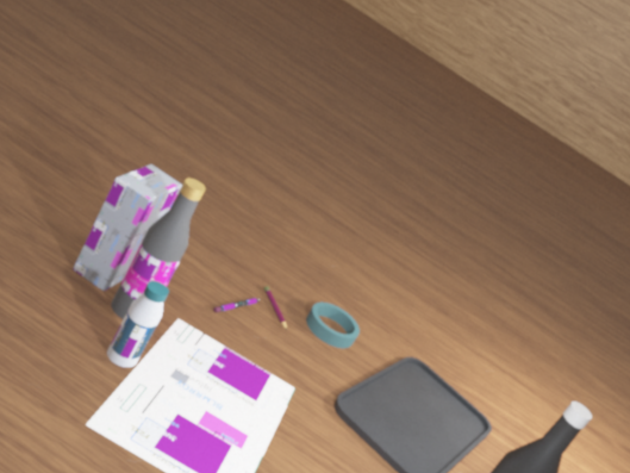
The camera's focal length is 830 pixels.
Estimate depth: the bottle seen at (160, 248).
1.17 meters
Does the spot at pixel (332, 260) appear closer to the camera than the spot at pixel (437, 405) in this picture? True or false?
false
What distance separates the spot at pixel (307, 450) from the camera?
1.18 meters
